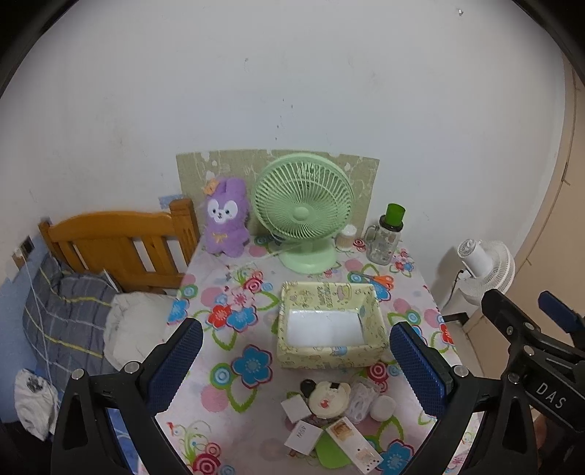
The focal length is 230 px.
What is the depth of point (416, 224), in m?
0.750
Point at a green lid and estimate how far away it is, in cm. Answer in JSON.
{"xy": [395, 212], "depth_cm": 55.8}
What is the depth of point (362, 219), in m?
0.732
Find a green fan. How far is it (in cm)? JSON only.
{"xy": [303, 195], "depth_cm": 42.1}
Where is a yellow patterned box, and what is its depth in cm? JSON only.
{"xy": [317, 312], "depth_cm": 51.0}
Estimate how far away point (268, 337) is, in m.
0.467
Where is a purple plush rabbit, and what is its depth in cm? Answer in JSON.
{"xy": [226, 235], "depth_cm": 61.2}
